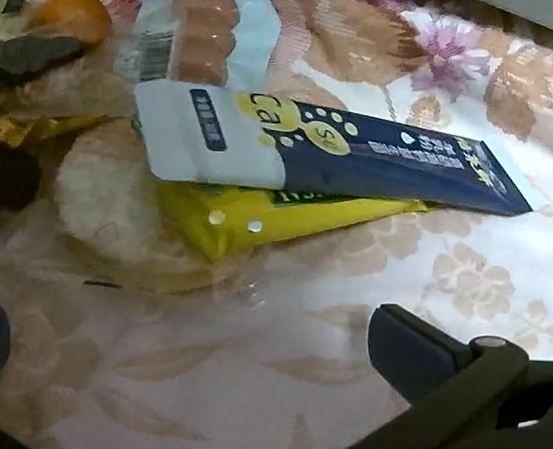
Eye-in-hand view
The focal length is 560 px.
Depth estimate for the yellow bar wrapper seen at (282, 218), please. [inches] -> 6.7 inches
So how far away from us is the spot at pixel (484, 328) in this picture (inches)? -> 7.3 inches
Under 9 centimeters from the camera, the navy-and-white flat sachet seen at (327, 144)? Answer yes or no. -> no
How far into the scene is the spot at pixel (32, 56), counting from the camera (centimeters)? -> 19.5 centimeters
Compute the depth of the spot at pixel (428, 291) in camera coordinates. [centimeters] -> 19.2 centimeters
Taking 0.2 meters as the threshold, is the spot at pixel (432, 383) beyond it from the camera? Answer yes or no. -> no
